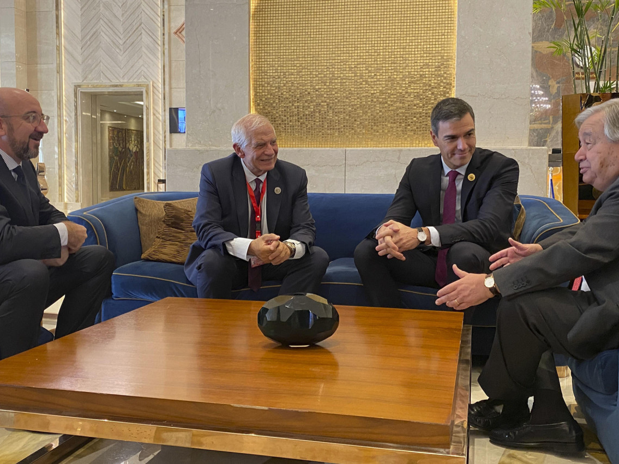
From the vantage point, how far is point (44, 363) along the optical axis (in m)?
1.42

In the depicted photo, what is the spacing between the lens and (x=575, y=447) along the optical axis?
180 centimetres

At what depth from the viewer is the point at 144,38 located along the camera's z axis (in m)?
9.18

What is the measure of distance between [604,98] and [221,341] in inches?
139

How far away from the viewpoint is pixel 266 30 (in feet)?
14.4

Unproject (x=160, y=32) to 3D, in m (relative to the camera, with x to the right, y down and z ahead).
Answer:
(-2.29, -3.05, 9.16)

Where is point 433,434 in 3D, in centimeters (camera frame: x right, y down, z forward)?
(22, 35, 104)

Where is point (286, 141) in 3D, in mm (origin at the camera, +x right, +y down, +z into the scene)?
(-174, -671, 4427)

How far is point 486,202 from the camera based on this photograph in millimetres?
2696

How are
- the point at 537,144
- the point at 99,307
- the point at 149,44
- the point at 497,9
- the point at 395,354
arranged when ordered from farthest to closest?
the point at 149,44
the point at 537,144
the point at 497,9
the point at 99,307
the point at 395,354

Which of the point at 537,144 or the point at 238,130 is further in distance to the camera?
the point at 537,144

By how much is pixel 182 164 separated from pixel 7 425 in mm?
3306

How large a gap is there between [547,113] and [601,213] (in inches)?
252

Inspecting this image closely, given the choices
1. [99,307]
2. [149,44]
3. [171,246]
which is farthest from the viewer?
[149,44]

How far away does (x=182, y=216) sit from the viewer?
3.25 metres

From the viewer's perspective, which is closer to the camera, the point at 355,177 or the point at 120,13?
the point at 355,177

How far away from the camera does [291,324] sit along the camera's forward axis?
1526mm

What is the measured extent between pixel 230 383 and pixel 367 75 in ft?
11.1

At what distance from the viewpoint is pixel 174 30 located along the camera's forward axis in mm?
9171

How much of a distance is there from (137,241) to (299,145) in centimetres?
158

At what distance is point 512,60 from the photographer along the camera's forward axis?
3.92m

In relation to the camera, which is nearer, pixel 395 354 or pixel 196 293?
pixel 395 354

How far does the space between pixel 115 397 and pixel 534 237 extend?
1903mm
